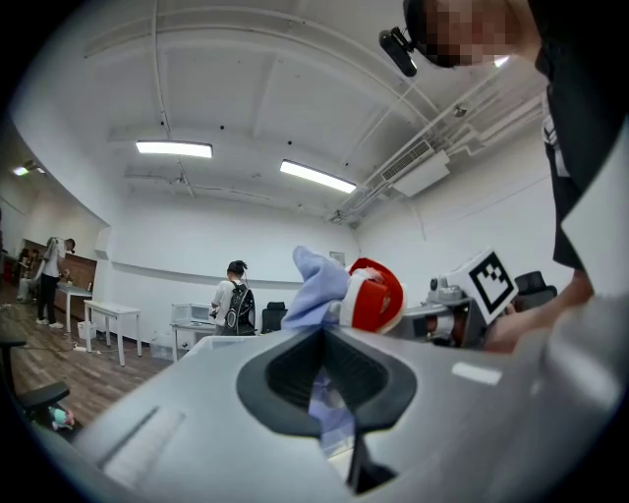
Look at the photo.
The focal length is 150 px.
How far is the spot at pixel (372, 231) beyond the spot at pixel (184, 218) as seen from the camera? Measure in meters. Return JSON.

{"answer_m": 1.14}

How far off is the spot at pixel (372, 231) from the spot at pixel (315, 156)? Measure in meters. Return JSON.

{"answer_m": 2.08}

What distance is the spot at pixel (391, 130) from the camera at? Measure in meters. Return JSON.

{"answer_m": 1.71}

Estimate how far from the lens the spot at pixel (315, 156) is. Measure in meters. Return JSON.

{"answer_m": 2.25}

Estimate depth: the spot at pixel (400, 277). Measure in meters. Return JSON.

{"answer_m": 2.58}

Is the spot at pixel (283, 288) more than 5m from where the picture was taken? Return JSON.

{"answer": false}

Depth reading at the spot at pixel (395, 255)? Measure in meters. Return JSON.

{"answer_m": 2.74}

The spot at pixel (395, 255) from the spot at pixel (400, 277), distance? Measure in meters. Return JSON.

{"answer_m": 0.44}

